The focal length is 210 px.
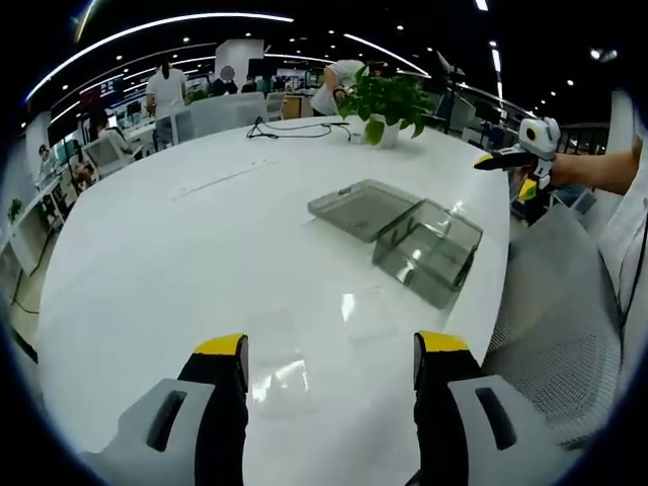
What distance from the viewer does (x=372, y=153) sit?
2.103 ft

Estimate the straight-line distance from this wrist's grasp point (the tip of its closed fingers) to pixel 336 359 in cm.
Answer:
7.6

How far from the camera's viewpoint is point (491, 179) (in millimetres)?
672

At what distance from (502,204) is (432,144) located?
61.7 centimetres

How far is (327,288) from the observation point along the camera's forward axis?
23.6 centimetres

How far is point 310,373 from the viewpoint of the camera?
0.162m

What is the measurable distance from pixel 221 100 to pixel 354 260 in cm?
111.7

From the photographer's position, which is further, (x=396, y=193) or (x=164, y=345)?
(x=396, y=193)

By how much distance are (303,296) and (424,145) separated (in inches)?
39.09

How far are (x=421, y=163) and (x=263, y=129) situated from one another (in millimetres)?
703

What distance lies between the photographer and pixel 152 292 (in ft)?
0.647

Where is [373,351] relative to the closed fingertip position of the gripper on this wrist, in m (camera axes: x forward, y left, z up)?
(0.066, -0.039, -0.046)

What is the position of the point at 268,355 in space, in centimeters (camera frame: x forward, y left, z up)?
(17.0, 5.4, -10.4)

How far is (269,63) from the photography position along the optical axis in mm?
2635

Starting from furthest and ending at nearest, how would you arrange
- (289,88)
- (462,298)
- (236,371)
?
1. (289,88)
2. (462,298)
3. (236,371)

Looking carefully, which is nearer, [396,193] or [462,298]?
[462,298]

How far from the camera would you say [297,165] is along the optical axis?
50.8 centimetres

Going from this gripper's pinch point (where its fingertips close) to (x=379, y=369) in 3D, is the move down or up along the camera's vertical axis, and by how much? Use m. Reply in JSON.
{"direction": "down", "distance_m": 0.058}

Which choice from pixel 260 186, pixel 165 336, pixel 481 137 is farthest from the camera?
pixel 481 137

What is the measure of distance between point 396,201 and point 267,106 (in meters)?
2.742

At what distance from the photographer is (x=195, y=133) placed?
78.8 cm

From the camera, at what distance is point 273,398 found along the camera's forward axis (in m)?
0.140

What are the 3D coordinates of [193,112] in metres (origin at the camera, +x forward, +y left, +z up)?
(0.743, 0.655, 0.631)

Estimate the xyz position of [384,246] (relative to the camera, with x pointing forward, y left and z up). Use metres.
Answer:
(0.238, -0.064, -0.005)

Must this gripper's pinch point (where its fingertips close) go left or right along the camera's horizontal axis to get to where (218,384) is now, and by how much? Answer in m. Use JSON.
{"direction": "left", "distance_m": 0.046}

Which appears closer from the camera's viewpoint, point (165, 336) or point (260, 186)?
point (165, 336)

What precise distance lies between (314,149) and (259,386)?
0.632 m
